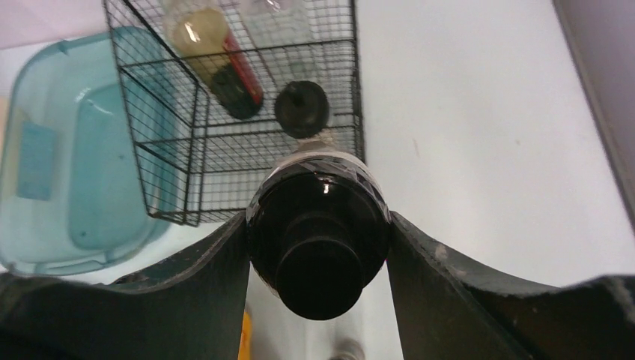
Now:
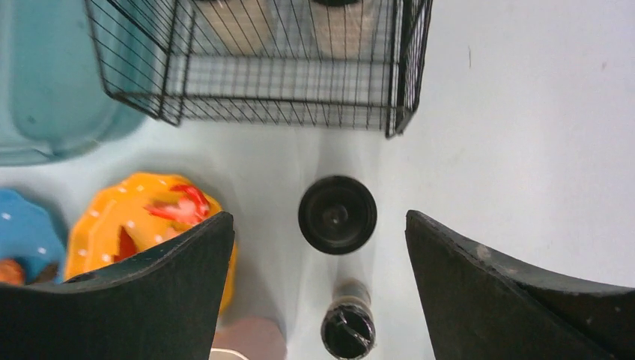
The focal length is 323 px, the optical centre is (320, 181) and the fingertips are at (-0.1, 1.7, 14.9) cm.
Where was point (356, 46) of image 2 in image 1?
[327, 154]
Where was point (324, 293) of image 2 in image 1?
[326, 355]
